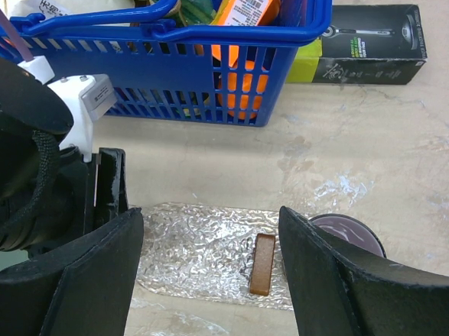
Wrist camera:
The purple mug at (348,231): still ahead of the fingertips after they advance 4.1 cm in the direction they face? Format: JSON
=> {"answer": true}
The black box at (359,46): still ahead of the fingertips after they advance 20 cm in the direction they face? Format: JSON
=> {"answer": true}
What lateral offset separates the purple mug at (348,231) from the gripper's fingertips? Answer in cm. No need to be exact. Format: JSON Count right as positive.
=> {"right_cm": 13}
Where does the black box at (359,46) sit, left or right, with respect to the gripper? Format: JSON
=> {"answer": "right"}
